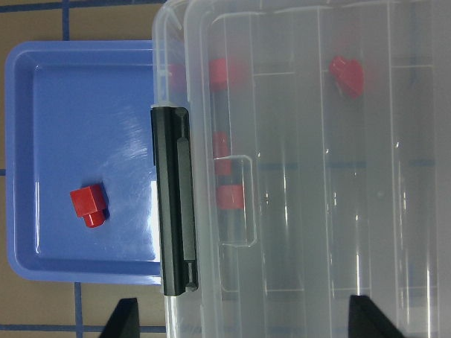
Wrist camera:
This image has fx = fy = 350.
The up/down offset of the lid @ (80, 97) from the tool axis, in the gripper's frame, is 14 cm up.
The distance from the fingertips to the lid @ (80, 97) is 42 cm.
